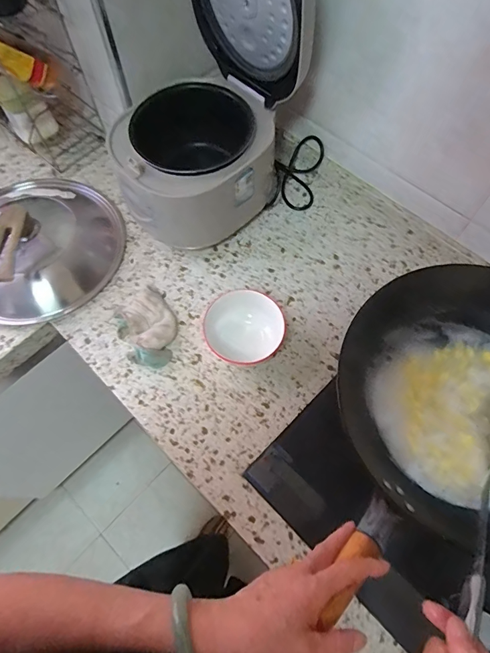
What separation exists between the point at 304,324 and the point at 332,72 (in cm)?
42.8

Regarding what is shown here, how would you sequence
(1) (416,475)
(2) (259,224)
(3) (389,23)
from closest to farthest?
1. (1) (416,475)
2. (3) (389,23)
3. (2) (259,224)

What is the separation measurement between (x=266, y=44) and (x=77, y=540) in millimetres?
1352

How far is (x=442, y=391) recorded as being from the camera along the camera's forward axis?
549mm

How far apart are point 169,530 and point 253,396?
2.841ft

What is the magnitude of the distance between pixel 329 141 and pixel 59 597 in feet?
2.596

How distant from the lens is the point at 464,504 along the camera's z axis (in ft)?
1.561

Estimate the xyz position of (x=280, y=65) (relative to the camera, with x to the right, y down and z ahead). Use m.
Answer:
(0.053, -0.392, 0.602)

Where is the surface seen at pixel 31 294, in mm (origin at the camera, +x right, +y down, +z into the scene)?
(-392, -58, 735)

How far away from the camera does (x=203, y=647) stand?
30.6 cm

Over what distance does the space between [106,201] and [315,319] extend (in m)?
0.467

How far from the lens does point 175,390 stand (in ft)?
2.130

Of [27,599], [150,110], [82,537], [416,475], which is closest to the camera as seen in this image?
[27,599]

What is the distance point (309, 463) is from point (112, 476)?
3.112 ft

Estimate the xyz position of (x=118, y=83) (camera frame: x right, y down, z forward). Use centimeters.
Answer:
(-22.5, -43.3, 71.5)

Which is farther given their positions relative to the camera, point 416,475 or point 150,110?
point 150,110

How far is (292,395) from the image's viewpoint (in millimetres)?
641

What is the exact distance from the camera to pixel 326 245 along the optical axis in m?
0.762

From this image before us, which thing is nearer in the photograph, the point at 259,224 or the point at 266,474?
the point at 266,474

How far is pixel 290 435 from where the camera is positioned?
601 millimetres

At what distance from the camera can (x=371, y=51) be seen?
60.6 cm

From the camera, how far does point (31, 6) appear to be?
61.3cm

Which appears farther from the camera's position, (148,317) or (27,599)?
(148,317)
